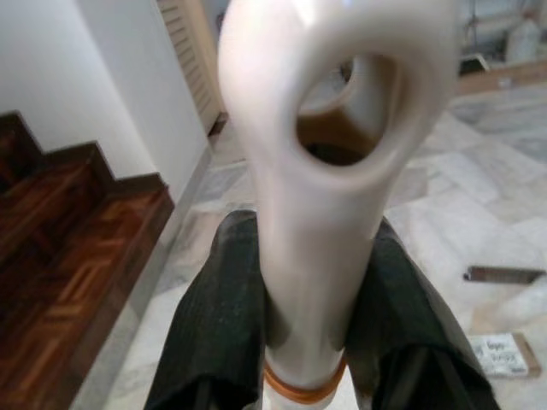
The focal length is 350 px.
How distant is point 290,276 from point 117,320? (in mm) They're about 1046mm apart.
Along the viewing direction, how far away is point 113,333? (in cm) Roughly 93.5cm from the viewpoint.
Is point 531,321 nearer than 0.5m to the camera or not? no
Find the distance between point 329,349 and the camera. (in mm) It's about 76mm away.
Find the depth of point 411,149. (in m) 0.067m from the camera.
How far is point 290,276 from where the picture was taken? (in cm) Looks like 6.1cm.
